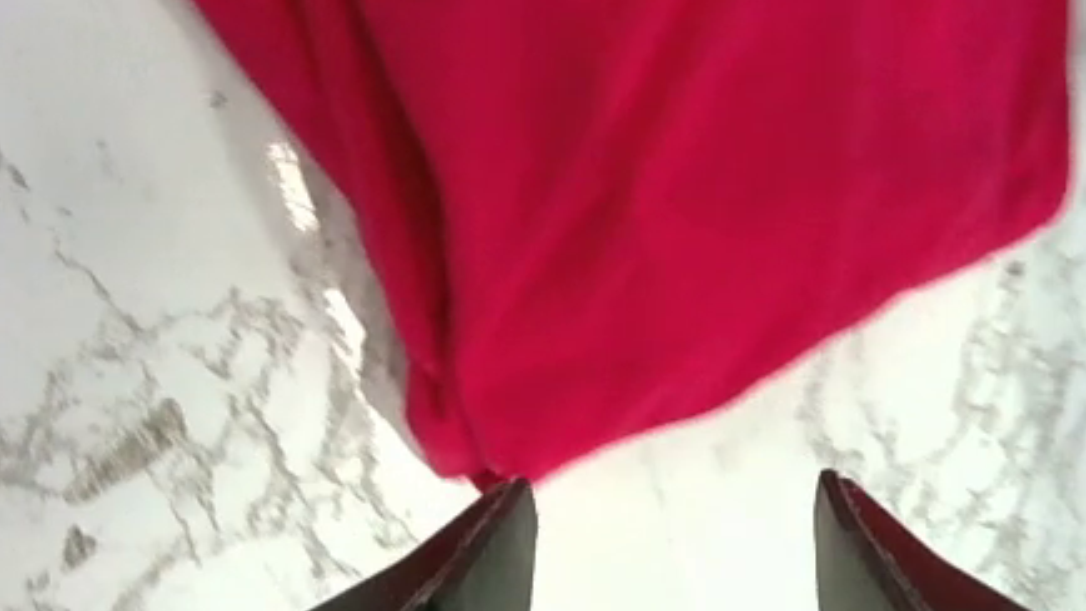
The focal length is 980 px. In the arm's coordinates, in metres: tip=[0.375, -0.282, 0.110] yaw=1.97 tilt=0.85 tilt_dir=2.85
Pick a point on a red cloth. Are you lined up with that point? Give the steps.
Red cloth: pixel (669, 71)
Going straight down, the gripper lands at: (452, 388)
Error right in the image: about 0.053 m
Error up in the image: about 0.067 m
Image right, in the arm's axes = (cos(yaw), sin(yaw)) = (cos(1.97), sin(1.97)) = (-0.389, 0.921)
Image up, in the arm's axes = (-sin(yaw), cos(yaw)) = (-0.921, -0.389)
Move = error right * image right + error up * image up = 0.053 * (-0.389, 0.921) + 0.067 * (-0.921, -0.389) = (-0.082, 0.023) m
New position = tip + move = (0.375, -0.282) + (-0.082, 0.023) = (0.293, -0.259) m
Distance to move = sqrt((-0.082)^2 + 0.023^2) = 0.085 m
Lined up (within 0.02 m)? 0.085 >= 0.02, so no
